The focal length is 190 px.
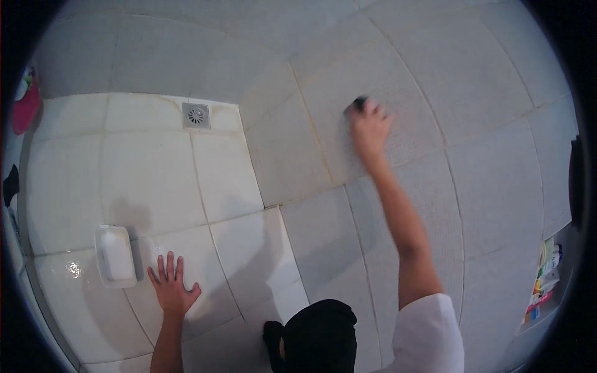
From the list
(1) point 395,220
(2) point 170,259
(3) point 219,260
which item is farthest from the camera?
(3) point 219,260

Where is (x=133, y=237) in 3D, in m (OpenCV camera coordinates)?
(-0.397, 0.135, 0.335)

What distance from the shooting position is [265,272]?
0.59m

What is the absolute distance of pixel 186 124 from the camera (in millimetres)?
546

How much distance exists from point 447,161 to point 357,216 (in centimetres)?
30.3

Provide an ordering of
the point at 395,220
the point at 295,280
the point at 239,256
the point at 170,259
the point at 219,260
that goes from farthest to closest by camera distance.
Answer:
1. the point at 295,280
2. the point at 239,256
3. the point at 219,260
4. the point at 170,259
5. the point at 395,220

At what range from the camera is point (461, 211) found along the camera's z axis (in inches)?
13.05

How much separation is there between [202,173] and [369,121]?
0.48 metres

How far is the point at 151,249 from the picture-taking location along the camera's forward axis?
0.36 meters

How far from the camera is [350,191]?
0.54m

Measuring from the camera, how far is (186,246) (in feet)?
1.44

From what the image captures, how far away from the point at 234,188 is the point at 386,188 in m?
0.46

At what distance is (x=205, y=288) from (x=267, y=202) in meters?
0.36

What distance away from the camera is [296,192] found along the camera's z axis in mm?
582

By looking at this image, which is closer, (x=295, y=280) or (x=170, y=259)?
(x=170, y=259)

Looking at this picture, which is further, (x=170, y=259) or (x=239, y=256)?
(x=239, y=256)

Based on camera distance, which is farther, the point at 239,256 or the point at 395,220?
the point at 239,256

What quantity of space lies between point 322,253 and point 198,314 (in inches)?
17.21

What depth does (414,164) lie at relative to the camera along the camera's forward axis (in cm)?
40.2

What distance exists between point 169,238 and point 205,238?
0.11m

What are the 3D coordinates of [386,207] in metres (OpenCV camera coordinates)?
(0.180, 0.047, 0.336)

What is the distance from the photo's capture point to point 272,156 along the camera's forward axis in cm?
62.3

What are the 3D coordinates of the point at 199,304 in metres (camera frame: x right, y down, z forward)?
(-0.246, 0.317, 0.381)
